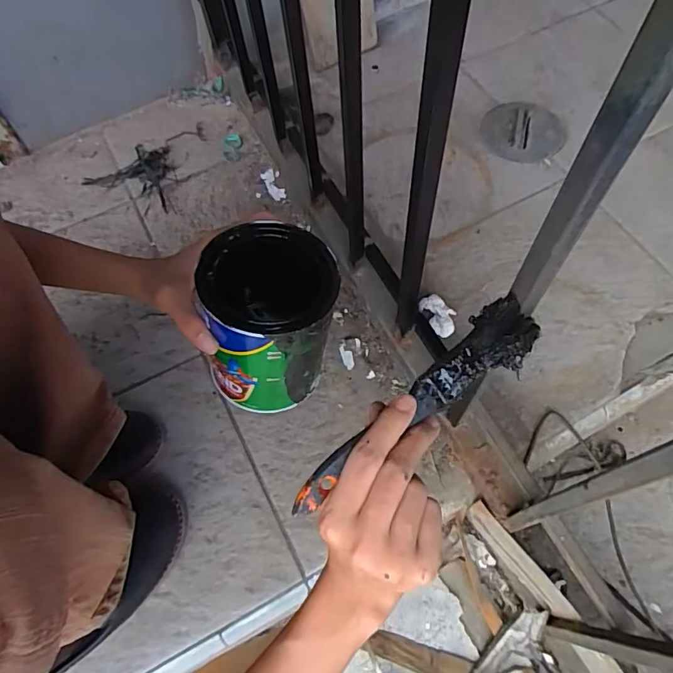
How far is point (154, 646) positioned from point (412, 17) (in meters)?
1.02

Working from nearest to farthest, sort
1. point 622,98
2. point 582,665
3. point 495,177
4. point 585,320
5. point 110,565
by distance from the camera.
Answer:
1. point 622,98
2. point 110,565
3. point 582,665
4. point 585,320
5. point 495,177

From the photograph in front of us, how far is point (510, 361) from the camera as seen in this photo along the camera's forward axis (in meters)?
0.30

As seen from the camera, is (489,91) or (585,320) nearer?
(585,320)

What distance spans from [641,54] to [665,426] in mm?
676

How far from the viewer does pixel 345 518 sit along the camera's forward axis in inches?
10.37

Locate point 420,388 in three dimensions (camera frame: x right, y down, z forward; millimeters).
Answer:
(49, 30, 286)

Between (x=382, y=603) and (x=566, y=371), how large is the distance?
1.340ft

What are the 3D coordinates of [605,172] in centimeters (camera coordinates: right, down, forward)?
(10.9, -6.7, 19.9)

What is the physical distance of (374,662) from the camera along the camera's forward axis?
0.55m

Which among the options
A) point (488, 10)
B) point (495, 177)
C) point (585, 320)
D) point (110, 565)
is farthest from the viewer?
point (488, 10)

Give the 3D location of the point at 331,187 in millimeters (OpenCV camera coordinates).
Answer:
(-7, -193, 637)

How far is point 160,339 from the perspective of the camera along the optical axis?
0.64 meters

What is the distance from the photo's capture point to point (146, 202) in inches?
28.79

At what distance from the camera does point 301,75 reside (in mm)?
548

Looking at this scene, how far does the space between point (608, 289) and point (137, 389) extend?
24.31 inches

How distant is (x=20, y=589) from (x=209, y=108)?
783mm

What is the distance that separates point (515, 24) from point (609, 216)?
17.22 inches

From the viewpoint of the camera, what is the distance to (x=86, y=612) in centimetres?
41.4

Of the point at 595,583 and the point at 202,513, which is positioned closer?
the point at 595,583

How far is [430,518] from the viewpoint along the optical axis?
0.28 metres

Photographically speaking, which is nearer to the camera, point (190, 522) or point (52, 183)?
point (190, 522)

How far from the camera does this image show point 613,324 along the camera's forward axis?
0.62 metres
